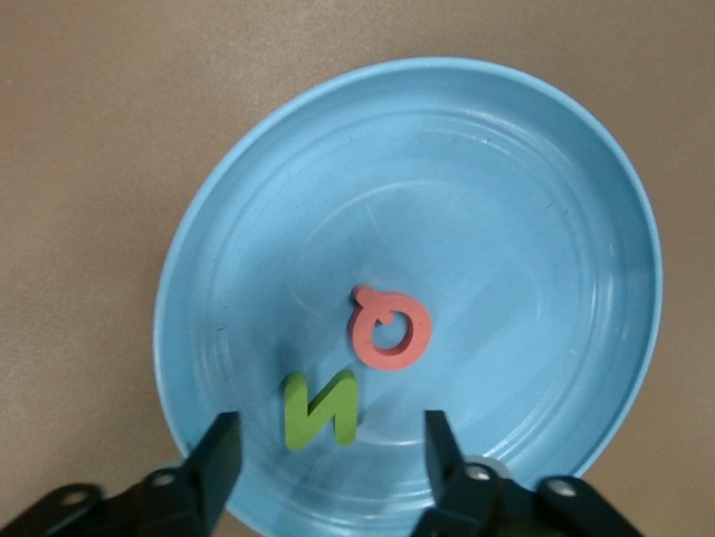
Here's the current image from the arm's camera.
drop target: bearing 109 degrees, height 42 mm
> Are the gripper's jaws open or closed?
The jaws are open.
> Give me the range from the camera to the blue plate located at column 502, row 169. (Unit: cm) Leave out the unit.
17.2
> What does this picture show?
A black two-fingered gripper is over a round blue plate that holds a red letter and a green letter on a brown surface.
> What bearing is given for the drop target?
109 degrees
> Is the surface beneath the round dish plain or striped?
Plain
